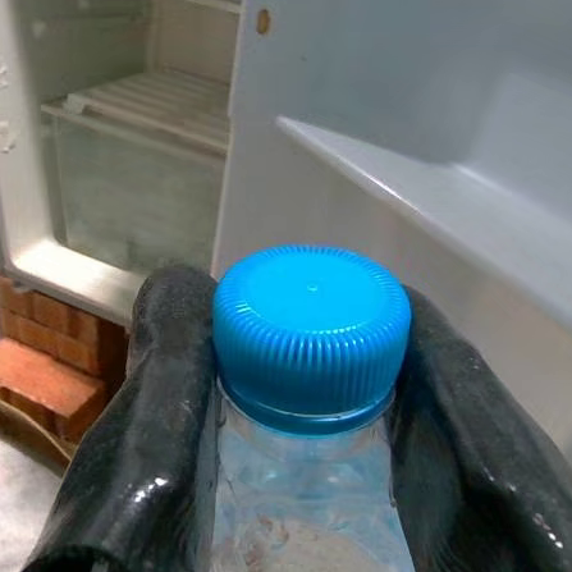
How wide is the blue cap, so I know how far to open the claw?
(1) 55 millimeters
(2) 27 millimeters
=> 2
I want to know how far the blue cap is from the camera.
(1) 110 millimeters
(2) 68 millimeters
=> 2
